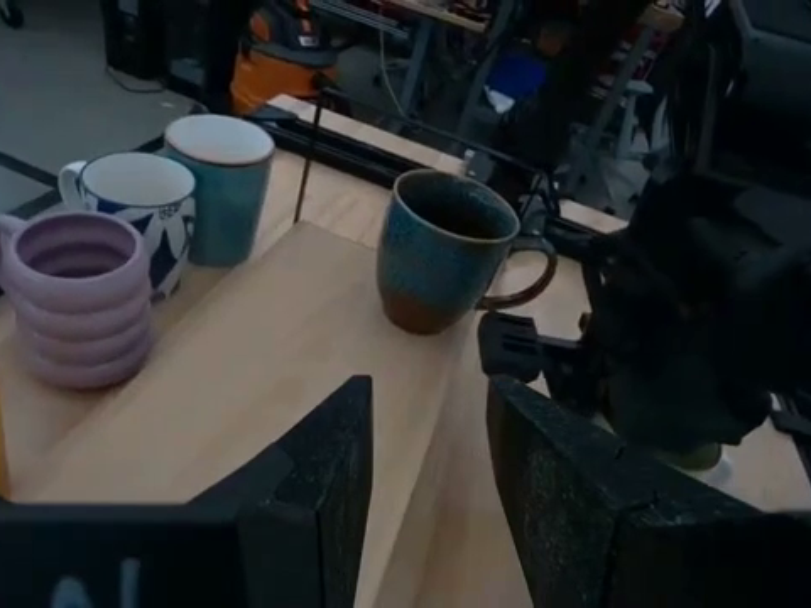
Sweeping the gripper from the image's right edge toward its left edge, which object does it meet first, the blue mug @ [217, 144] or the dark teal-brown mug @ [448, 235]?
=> The dark teal-brown mug.
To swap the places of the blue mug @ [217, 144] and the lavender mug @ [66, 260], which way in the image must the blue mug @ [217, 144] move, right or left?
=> Left.
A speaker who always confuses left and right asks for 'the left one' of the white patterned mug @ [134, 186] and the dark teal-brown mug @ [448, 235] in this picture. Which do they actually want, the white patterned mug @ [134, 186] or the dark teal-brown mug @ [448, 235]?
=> The dark teal-brown mug.
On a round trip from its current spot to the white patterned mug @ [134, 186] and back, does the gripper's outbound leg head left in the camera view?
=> Yes.
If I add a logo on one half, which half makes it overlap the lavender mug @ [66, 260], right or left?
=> Left.
